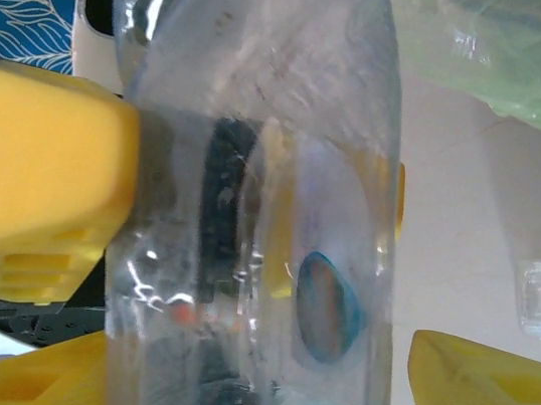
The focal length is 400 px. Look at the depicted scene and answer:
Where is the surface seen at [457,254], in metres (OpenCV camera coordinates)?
(0.187, 0.052, 0.394)

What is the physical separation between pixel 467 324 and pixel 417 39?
0.292m

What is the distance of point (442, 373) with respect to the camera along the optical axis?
3.04 inches

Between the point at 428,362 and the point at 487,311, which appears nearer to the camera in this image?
the point at 428,362

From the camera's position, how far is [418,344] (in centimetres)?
9.0

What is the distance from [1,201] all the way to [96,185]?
11 mm

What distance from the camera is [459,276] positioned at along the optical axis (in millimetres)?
384

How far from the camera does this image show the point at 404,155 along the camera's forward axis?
0.484 meters

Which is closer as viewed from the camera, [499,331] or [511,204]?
[499,331]

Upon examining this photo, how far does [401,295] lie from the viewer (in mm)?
417

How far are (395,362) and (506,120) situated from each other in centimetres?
27.7

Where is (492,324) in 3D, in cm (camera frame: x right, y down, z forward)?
(19.8, 10.9, 34.8)

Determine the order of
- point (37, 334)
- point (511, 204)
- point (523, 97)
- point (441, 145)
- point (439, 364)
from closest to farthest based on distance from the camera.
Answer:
1. point (439, 364)
2. point (523, 97)
3. point (37, 334)
4. point (511, 204)
5. point (441, 145)

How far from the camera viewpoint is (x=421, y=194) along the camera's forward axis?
1.465ft

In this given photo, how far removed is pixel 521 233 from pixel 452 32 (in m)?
0.281

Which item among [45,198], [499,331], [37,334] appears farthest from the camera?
[499,331]

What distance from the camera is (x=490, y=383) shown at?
0.067m

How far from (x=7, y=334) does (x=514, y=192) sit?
0.429 metres

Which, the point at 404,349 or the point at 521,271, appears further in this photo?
the point at 404,349

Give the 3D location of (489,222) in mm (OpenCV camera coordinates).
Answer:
(215, 20, 385)

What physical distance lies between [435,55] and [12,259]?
0.167 meters

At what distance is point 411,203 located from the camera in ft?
1.481

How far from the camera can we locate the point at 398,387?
382mm
